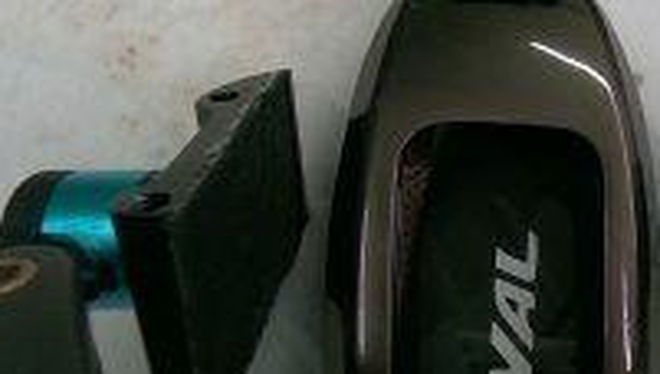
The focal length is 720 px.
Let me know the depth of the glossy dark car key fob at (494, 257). It's about 7.7cm away.
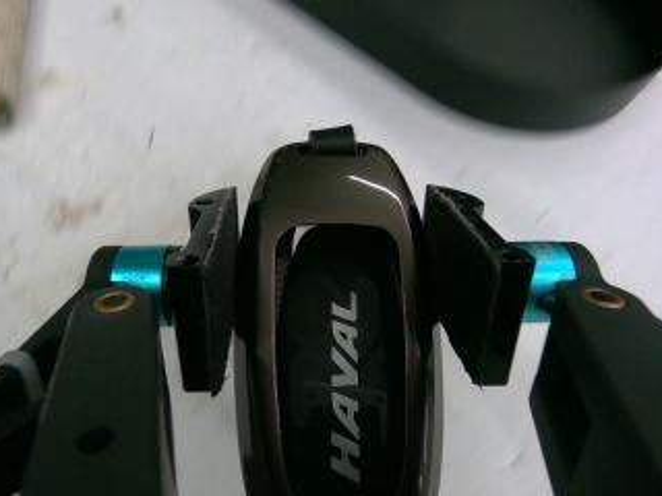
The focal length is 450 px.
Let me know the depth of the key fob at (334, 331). It's about 9.2cm away.
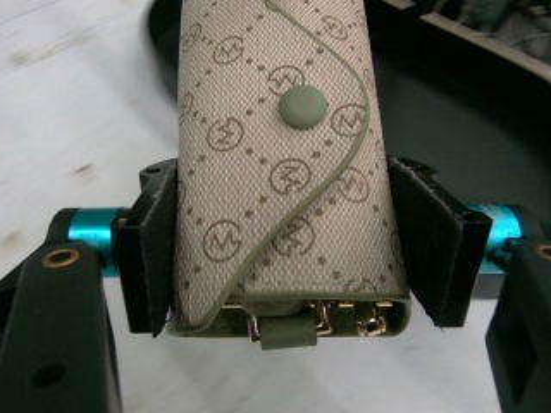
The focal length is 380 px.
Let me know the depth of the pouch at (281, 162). It's about 9.0cm away.
